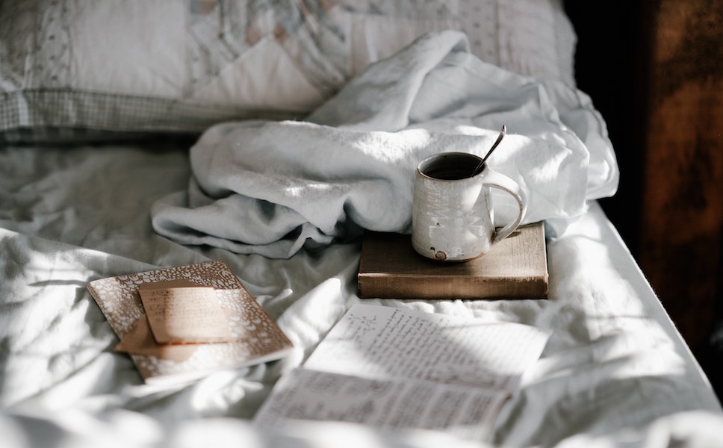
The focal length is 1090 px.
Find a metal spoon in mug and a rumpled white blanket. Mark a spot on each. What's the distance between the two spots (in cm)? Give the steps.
Metal spoon in mug: pixel (491, 149), depth ~ 110.0 cm
Rumpled white blanket: pixel (387, 151), depth ~ 119.1 cm
Difference across the image ~ 10.4 cm
Depth difference = 119.1 - 110.0 = 9.1 cm
Total distance = sqrt(difference across the image**2 + depth difference**2) = sqrt(10.4**2 + 9.1**2) = 13.8 cm
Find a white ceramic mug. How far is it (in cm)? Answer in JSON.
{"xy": [458, 207], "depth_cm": 109.3}
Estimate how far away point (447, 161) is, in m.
1.14
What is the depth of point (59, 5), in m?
1.45
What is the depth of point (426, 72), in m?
1.34
